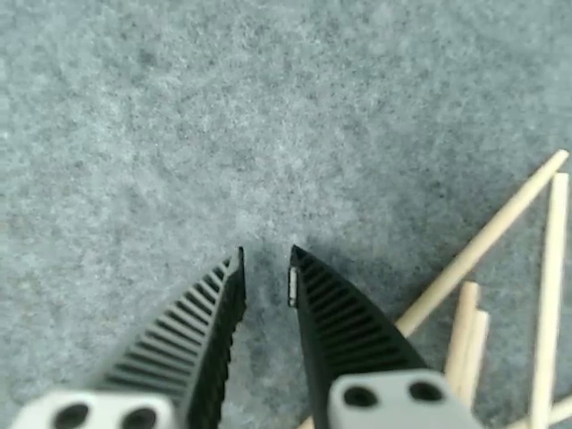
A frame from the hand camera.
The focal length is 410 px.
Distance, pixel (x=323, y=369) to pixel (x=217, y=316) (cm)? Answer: around 2.7 cm
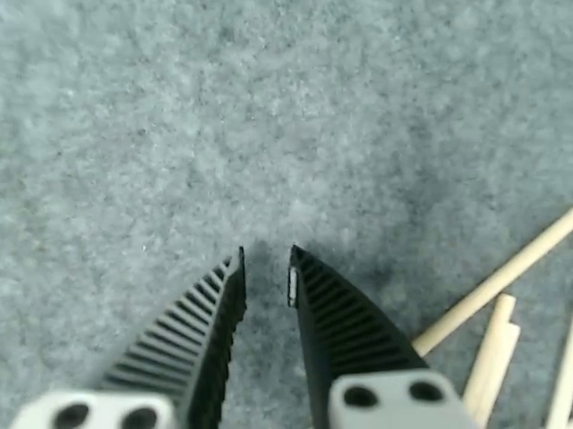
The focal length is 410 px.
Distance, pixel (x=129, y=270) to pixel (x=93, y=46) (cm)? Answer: around 7.2 cm
